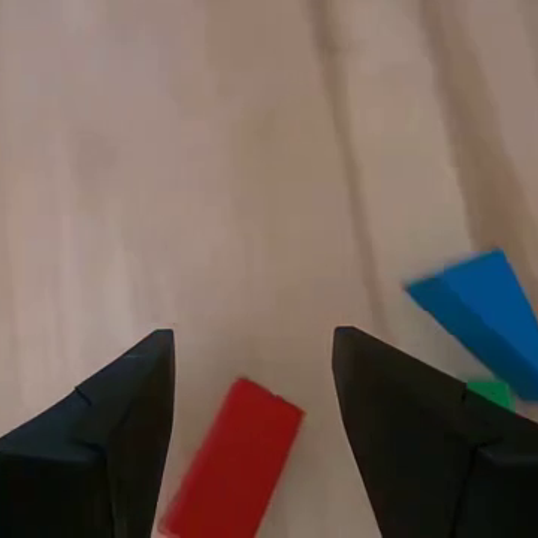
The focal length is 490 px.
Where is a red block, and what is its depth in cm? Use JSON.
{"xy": [235, 458], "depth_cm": 15.9}
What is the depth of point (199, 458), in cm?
15.8
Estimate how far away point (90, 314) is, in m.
0.190
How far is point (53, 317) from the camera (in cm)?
19.0
